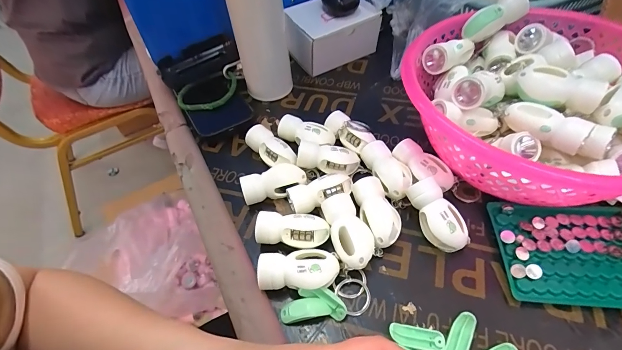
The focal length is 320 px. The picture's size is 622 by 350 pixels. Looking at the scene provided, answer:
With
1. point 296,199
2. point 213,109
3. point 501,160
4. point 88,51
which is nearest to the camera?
point 501,160

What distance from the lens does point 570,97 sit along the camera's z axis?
0.937 feet

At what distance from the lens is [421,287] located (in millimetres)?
276

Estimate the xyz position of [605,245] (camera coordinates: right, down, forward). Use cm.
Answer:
(25.4, 6.1, 27.9)

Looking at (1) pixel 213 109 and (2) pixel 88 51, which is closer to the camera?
(1) pixel 213 109

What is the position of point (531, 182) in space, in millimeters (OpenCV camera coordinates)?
(173, 6, 254)

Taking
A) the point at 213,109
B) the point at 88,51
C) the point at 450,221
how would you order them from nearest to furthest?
the point at 450,221 → the point at 213,109 → the point at 88,51

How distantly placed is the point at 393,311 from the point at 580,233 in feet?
0.60

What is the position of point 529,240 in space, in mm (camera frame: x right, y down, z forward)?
(191, 58, 282)

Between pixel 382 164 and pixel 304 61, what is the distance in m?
0.22

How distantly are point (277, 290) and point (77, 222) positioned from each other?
108.5 cm

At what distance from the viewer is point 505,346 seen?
233 millimetres

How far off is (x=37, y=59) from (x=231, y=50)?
0.66 m

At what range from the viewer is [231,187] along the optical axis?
0.36m

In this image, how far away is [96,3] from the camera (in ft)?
2.27

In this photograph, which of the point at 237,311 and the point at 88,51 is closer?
the point at 237,311

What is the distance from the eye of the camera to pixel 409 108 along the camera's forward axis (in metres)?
0.42

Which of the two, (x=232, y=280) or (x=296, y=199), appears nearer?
(x=232, y=280)

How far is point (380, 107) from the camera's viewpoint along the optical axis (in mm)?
430

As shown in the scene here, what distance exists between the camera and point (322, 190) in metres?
0.31

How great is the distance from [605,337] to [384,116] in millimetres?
289

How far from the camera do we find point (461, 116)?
0.30 m

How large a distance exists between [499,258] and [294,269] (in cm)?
18.2
